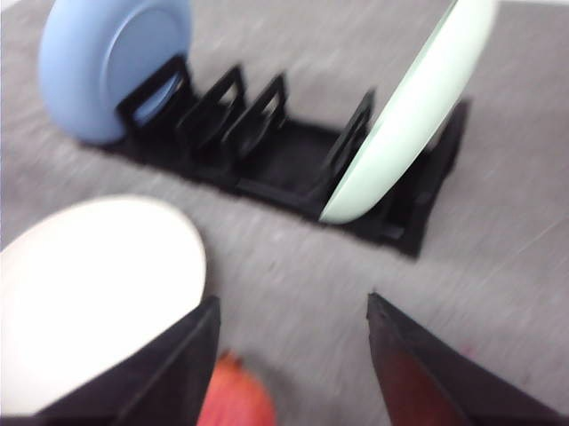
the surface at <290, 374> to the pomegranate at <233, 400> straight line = 7.5 cm
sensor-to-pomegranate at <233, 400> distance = 22.1 cm
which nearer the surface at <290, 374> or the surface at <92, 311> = The surface at <290, 374>
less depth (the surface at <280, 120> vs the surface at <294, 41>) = The surface at <280, 120>
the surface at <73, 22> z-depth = 30.7 cm
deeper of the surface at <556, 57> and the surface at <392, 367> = The surface at <556, 57>
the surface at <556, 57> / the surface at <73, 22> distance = 51.0 cm
